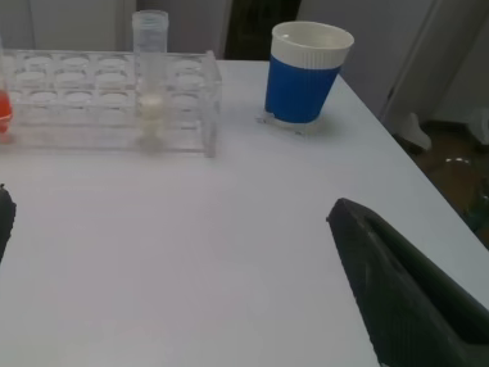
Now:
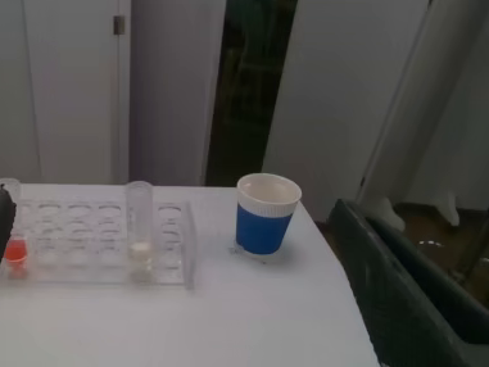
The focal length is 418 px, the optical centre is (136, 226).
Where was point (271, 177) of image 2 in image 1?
[314, 25]
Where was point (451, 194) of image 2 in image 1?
[484, 111]
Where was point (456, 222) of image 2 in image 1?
[487, 141]
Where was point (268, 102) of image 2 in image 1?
[288, 13]
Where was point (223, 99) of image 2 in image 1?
[239, 10]
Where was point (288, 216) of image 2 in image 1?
[335, 70]
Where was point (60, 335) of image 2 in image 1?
[53, 204]
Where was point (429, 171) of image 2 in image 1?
[464, 84]
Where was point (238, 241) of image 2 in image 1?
[267, 109]
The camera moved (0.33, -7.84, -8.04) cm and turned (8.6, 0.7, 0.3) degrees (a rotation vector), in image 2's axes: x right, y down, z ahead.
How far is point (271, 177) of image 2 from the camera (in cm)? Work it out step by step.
Same point in image 1: (314, 25)
Lens distortion: small
With the camera's turn undone = (314, 25) rotated by (-8.6, -0.7, -0.3) degrees = (297, 97)
Disparity in y = 97 - 177 = -80 px
Pixels from centre = 97 - 226 = -129 px
Depth = (focal length * move down - pixels from centre * move ahead) / disparity = (418 * (-7.84) - (-129) * (-8.04)) / (-80) = (-3277.12 - 1037.16) / (-80) = -4314.28 / (-80) = 53.9 cm
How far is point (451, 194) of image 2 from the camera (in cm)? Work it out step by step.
Same point in image 1: (484, 111)
Lens distortion: too large to triangulate
Depth by eye: about 185.7 cm
